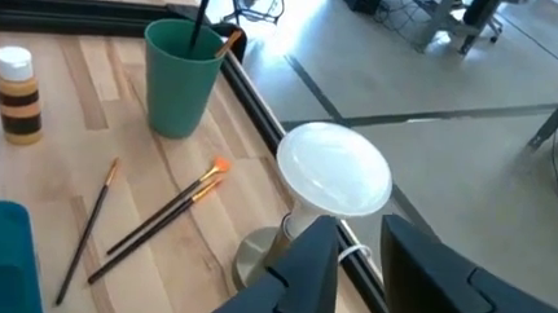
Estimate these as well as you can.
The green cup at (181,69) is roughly 7.5 cm across.
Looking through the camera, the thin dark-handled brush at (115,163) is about 45.9 cm away.
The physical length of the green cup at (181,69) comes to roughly 13.6 cm.
